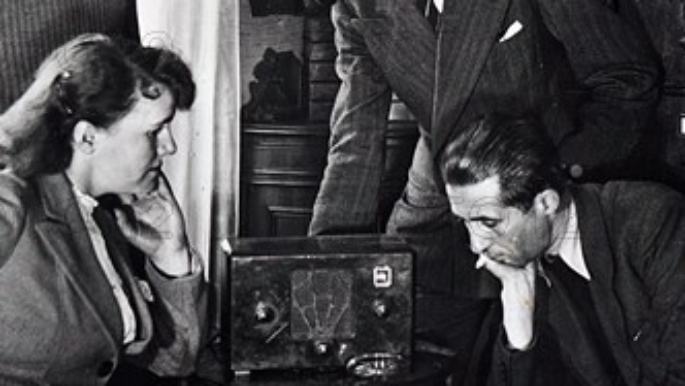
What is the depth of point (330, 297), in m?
2.299
